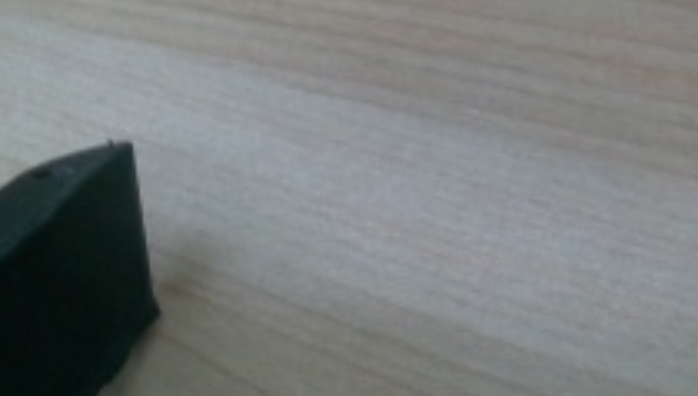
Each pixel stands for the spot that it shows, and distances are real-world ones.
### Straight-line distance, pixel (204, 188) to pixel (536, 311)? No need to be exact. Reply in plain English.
I'd say 50 millimetres.

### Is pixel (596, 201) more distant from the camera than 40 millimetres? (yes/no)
Yes

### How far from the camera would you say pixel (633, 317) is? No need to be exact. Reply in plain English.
About 94 millimetres.

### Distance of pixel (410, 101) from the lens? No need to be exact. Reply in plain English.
It's about 109 millimetres away.

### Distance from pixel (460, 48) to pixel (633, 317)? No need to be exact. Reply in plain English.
roughly 48 millimetres

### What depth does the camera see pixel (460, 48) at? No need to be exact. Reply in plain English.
Depth: 112 millimetres.

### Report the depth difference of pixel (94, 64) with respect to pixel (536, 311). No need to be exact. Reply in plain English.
About 21 millimetres further away.

